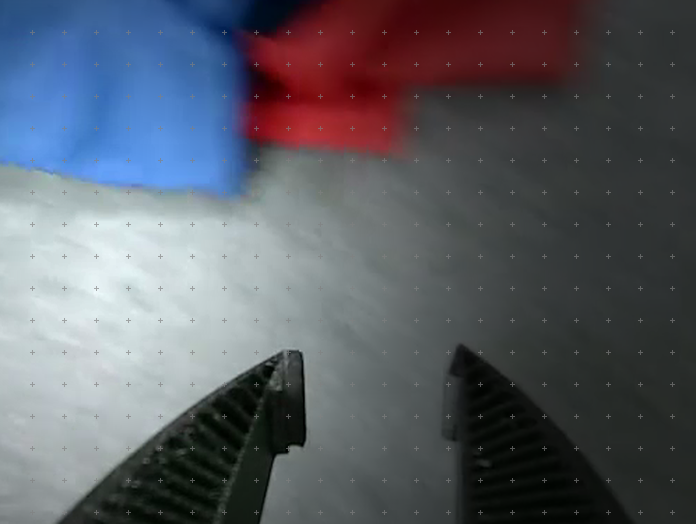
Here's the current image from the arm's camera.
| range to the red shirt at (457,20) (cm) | 23.1 |
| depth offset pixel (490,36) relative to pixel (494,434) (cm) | 13.1 |
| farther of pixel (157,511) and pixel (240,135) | pixel (240,135) |
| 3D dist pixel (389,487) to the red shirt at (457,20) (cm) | 16.8 |
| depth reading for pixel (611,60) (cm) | 24.6 |
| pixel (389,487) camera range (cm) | 22.6 |
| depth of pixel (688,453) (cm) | 21.9 |
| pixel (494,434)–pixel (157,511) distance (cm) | 5.2 |
